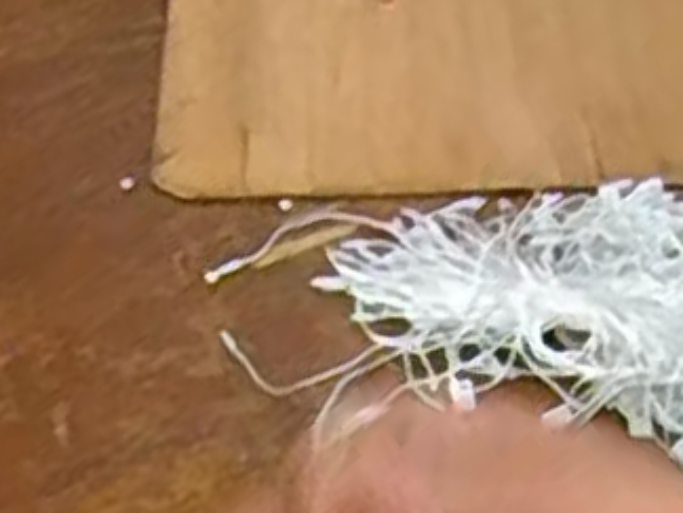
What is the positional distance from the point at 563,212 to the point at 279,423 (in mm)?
120

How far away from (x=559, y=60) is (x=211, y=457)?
0.210 metres

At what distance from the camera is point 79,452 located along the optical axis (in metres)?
0.400

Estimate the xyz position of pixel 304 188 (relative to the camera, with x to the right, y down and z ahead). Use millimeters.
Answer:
(-12, -23, 471)

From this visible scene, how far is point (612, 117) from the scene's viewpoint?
49.3 centimetres

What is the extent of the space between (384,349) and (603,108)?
137 millimetres

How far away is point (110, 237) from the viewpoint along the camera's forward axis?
456mm

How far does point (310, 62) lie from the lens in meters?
0.510

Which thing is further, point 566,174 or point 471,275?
point 566,174

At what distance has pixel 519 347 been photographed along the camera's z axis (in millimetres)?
411

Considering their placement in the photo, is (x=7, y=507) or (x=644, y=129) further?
(x=644, y=129)

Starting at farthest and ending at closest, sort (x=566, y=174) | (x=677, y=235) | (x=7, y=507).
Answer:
1. (x=566, y=174)
2. (x=677, y=235)
3. (x=7, y=507)

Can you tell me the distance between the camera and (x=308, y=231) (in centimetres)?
45.6

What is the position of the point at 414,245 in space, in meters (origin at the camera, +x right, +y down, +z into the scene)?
(0.023, -0.003, 0.445)

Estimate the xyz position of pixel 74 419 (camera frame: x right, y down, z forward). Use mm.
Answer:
(-76, 46, 408)

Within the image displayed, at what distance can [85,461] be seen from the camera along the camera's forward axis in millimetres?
398

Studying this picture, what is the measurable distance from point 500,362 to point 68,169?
0.166m

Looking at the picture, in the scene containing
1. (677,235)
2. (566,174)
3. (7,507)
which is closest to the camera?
(7,507)

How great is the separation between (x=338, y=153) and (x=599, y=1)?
13.4 cm

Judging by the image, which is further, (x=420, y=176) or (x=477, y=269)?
(x=420, y=176)

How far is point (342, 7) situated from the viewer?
1.742 ft

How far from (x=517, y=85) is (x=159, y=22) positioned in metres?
0.137

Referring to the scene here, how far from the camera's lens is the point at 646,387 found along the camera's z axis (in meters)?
0.386
